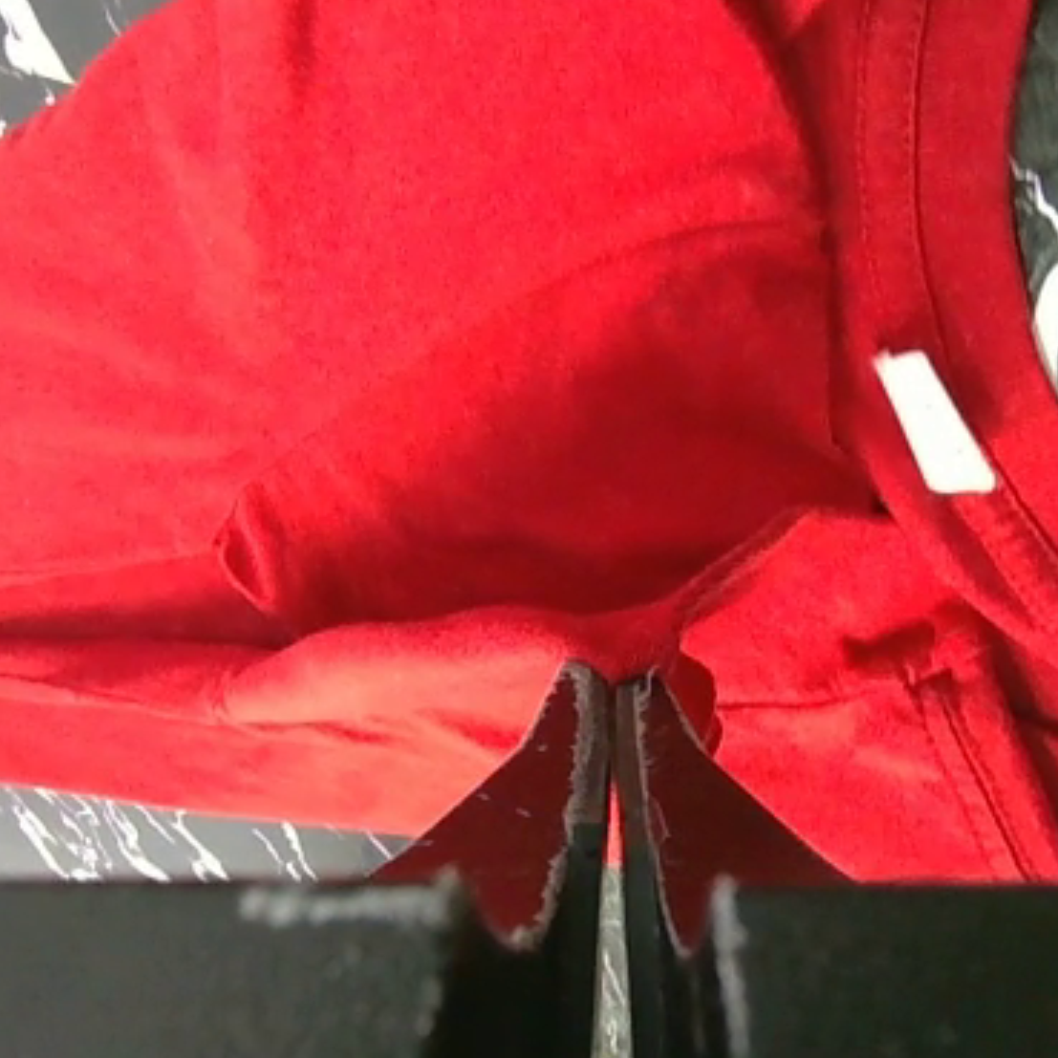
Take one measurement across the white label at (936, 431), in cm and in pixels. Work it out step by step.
Real span ≈ 2.7 cm
Endpoints: (899, 356), (967, 492)
Span in pixels = √((967 - 899)² + (492 - 356)²) = 152 px
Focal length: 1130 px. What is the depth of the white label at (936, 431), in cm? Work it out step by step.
Distance from the camera = focal length × real span / span in pixels = 1130 × 2.7 / 152 = 20.1 cm
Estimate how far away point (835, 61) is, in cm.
18.1
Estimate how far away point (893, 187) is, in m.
0.187
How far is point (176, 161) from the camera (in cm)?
25.1
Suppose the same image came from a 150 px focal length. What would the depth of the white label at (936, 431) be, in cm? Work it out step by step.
Distance from the camera = focal length × real span / span in pixels = 150 × 2.7 / 152 = 2.7 cm
